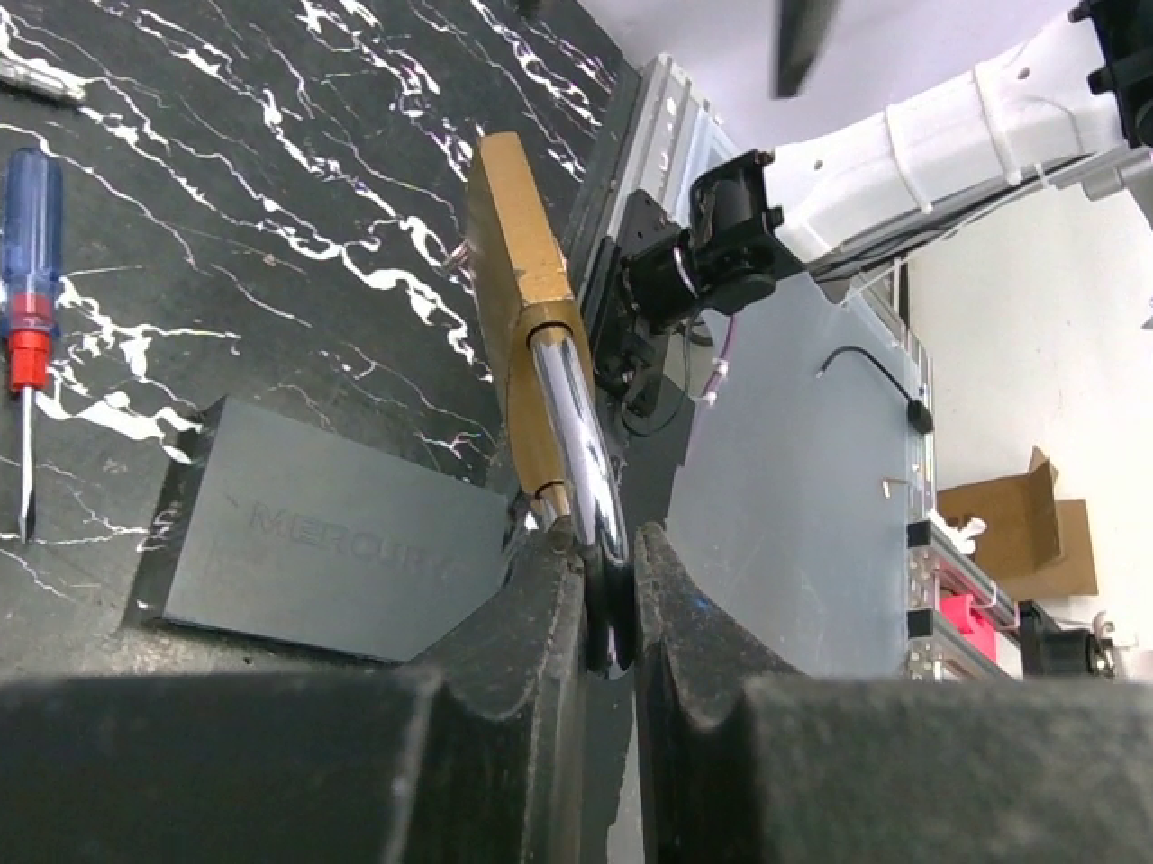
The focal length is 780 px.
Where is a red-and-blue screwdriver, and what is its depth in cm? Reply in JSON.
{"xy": [33, 175], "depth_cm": 31.4}
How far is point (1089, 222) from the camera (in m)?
2.689
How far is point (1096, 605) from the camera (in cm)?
214.9
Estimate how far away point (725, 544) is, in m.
0.624
